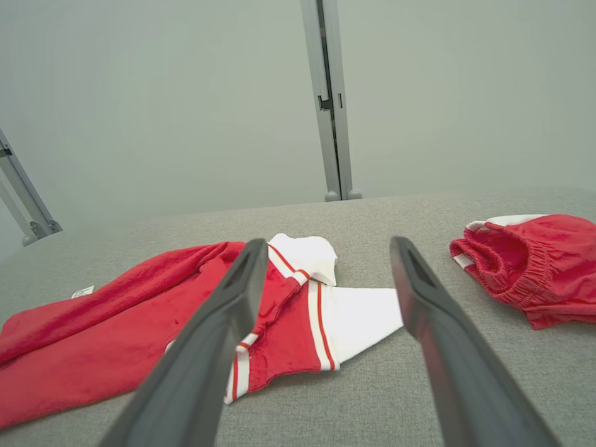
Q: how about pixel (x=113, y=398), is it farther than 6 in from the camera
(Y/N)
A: Y
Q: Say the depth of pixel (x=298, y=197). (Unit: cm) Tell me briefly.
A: From the lens, pixel (x=298, y=197) is about 92.5 cm away.
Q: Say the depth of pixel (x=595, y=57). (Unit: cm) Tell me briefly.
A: The estimated depth of pixel (x=595, y=57) from the camera is 62.1 cm.
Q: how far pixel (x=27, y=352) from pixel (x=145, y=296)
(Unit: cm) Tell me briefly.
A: The Euclidean distance from pixel (x=27, y=352) to pixel (x=145, y=296) measures 12.4 cm.
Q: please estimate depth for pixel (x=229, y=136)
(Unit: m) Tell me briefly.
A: Measured from the camera, pixel (x=229, y=136) is 0.869 m away.
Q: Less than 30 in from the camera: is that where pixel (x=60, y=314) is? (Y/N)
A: Y
